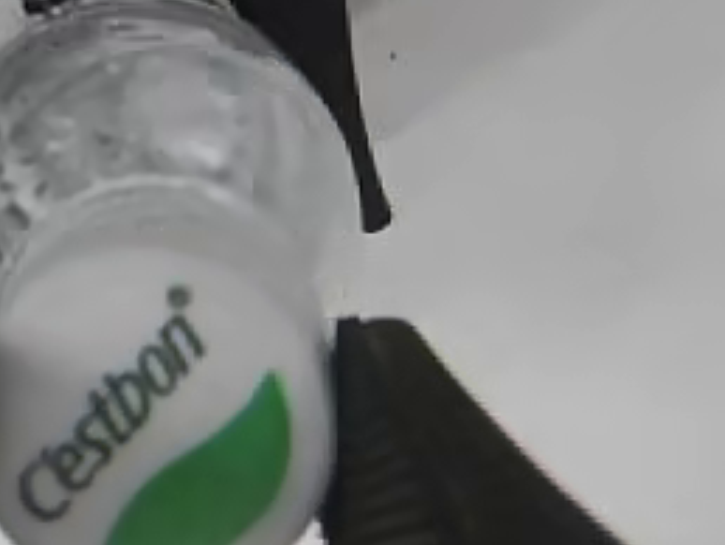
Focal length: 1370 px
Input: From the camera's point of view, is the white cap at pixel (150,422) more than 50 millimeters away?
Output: yep
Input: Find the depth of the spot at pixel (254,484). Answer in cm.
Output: 11.2
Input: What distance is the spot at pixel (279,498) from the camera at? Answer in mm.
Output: 113
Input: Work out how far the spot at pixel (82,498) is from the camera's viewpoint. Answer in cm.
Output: 11.1
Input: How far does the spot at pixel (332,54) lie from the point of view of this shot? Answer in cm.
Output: 21.6
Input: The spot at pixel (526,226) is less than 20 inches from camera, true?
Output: yep
